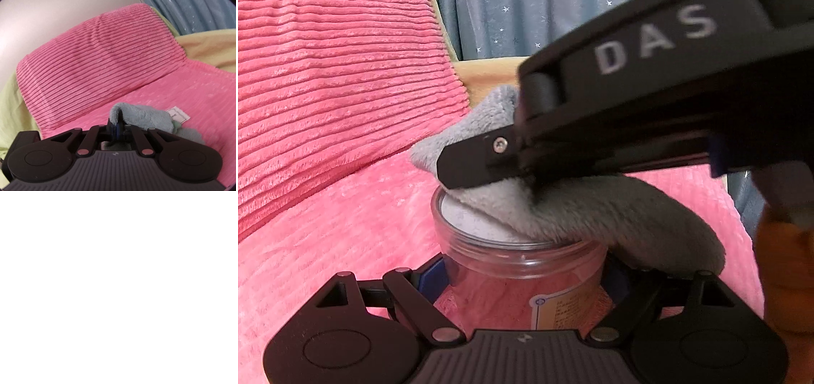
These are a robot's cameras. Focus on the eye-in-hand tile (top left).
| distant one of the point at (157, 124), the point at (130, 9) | The point at (130, 9) |
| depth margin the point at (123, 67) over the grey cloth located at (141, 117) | 334 millimetres |
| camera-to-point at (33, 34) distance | 487 millimetres |
